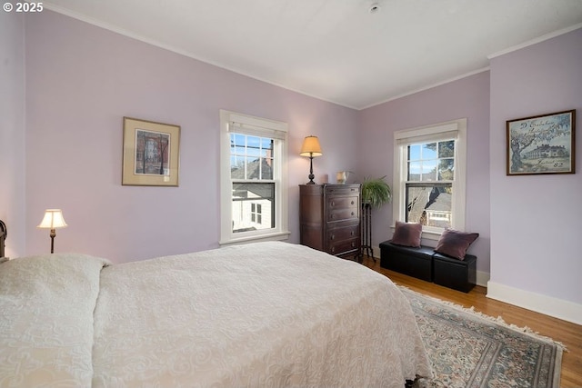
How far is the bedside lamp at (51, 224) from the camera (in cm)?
177.1
